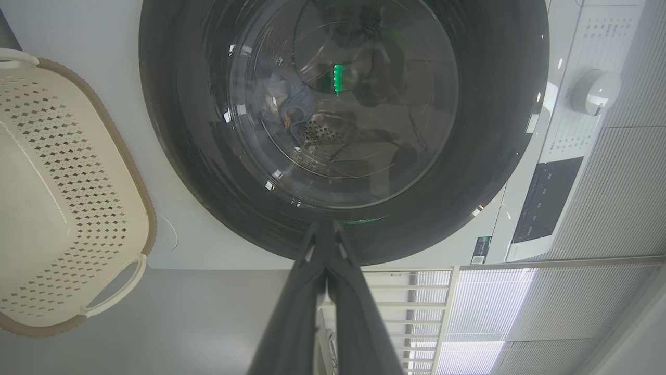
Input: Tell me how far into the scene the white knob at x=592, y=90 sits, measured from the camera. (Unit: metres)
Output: 0.295 m
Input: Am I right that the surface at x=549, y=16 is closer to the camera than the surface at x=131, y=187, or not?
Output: Yes
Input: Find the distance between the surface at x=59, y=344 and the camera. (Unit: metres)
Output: 0.371 m
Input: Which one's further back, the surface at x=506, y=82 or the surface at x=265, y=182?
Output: The surface at x=265, y=182
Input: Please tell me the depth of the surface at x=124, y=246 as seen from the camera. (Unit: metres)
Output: 0.397 m
